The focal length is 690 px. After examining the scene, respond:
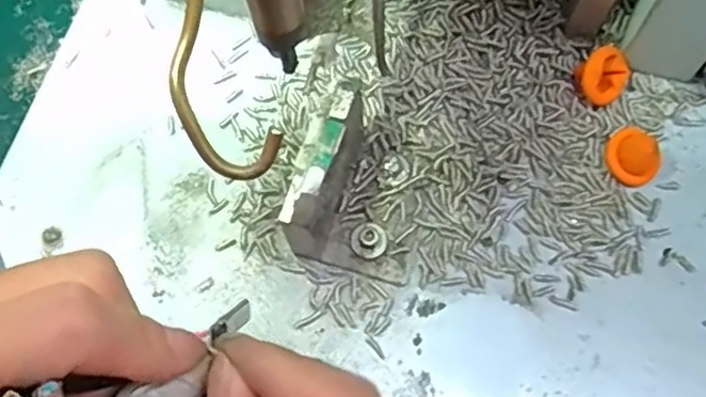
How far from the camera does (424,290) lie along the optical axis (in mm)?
233

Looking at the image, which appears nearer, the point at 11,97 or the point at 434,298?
the point at 434,298

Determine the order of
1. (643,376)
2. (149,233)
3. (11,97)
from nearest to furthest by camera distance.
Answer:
(643,376) → (149,233) → (11,97)

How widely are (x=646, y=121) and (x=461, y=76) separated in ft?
0.227

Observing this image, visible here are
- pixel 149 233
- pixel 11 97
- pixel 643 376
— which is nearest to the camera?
pixel 643 376

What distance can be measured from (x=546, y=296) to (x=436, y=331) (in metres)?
0.039

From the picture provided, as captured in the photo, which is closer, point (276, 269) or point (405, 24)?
point (276, 269)

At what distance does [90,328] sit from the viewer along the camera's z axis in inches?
5.62

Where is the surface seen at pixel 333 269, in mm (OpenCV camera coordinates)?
(-7, 24, 236)

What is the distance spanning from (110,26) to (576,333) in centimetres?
20.9

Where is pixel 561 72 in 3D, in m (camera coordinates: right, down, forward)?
(0.077, -0.047, 0.257)

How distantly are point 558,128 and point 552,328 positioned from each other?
7.2 centimetres

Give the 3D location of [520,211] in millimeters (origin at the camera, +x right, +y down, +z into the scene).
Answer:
(58, 5, 241)

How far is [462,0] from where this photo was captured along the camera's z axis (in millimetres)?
268

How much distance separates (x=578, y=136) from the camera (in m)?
0.249

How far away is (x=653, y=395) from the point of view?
219 mm

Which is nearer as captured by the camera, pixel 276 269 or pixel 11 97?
pixel 276 269

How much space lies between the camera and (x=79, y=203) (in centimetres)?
24.9

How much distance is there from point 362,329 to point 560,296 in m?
0.067

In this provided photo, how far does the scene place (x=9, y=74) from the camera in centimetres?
28.4

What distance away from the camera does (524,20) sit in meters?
0.264

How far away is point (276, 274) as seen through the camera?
0.780ft

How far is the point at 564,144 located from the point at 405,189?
0.197ft
